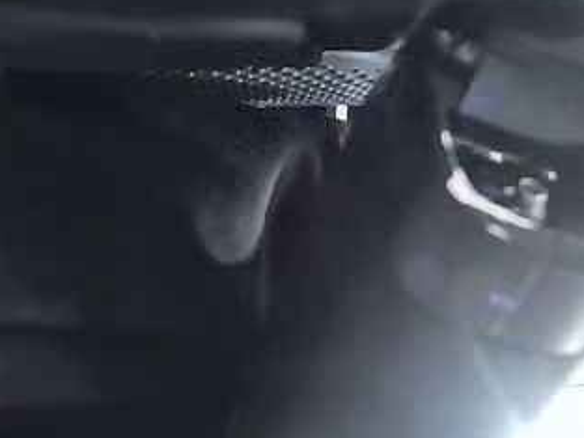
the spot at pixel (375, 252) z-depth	0.073m
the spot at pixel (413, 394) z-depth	0.077m
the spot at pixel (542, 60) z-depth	0.062m
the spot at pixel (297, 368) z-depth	0.084m
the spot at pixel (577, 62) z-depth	0.062m
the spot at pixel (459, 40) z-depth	0.064m
